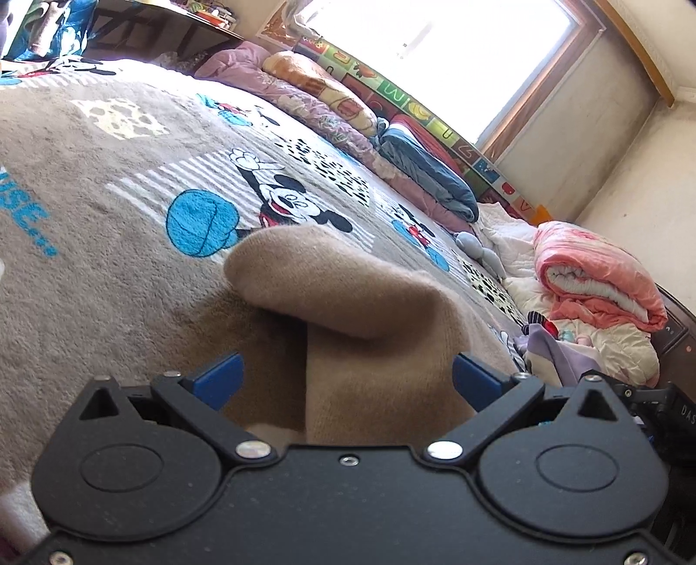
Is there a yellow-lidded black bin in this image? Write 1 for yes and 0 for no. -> 0
Where along the depth axis is the tan garment at x=348, y=313, counting from the camera? Roughly is fine. Answer in a sentence. -> Its depth is about 19 centimetres.
Report the depth difference of the point at x=552, y=237 with respect to the point at x=220, y=161. Roughly is fine. Answer in a sentence. -> My estimate is 63 centimetres.
Please tell me whether the point at x=79, y=253 or the point at x=475, y=158 is farther from the camera. Answer in a sentence. -> I think the point at x=475, y=158.
